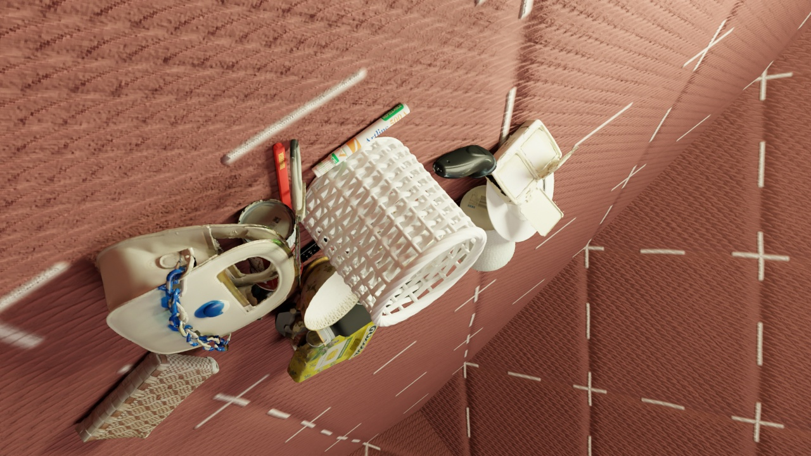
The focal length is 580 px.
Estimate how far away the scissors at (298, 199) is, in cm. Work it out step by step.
Edge pixels: (295, 139), (300, 273)
Physical size across the line of sight ≈ 15.6 cm
Apparent size = √((300 - 295)² + (273 - 139)²) = 134 px
Distance from the camera = focal length · physical size / apparent size = 580 · 15.6 / 134 = 67.5 cm
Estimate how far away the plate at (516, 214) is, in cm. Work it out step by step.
Edge pixels: (485, 205), (556, 205)
Physical size across the line of sight ≈ 13.7 cm
Apparent size = 556 - 485 = 71 px
Distance from the camera = focal length · physical size / apparent size = 580 · 13.7 / 71 = 111.9 cm
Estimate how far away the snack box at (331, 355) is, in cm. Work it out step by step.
Edge pixels: (287, 368), (376, 326)
Physical size across the line of sight ≈ 18.9 cm
Apparent size = √((376 - 287)² + (368 - 326)²) = 98 px
Distance from the camera = focal length · physical size / apparent size = 580 · 18.9 / 98 = 111.9 cm
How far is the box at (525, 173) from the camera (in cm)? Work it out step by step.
Edge pixels: (528, 121), (522, 240)
Physical size across the line of sight ≈ 21.5 cm
Apparent size = √((528 - 522)² + (240 - 121)²) = 119 px
Distance from the camera = focal length · physical size / apparent size = 580 · 21.5 / 119 = 104.8 cm
